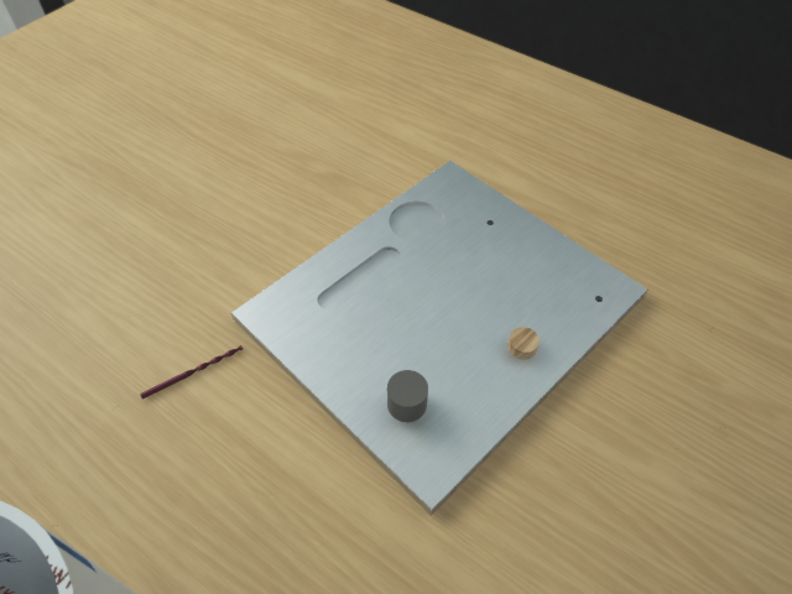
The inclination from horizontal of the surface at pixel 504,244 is 0 deg.
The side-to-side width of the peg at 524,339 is 0.7 inches.
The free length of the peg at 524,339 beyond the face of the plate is 0.3 inches.
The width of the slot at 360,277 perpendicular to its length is 0.6 inches.
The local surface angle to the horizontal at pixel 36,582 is 90 deg.
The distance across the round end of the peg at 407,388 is 0.9 inches.
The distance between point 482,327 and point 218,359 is 6.2 inches.
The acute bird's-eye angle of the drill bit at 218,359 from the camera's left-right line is 32 deg.
